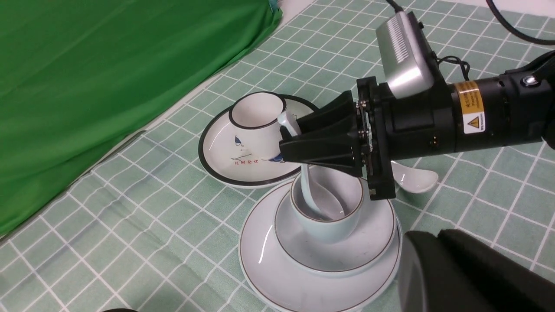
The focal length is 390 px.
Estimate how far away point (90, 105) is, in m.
0.588
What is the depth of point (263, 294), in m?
0.401
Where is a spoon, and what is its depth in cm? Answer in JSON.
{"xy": [417, 180], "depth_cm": 47.3}
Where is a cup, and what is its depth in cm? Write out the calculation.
Location: (257, 108)
Opposite edges: (251, 152), (260, 92)
Size in pixels = sqrt((260 - 251)^2 + (152 - 92)^2) = 61 px
Actual size: about 8.3 cm
Distance = focal length * actual size / size in pixels = 390 * 8.3 / 61 = 53.1 cm
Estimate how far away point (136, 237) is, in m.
0.501
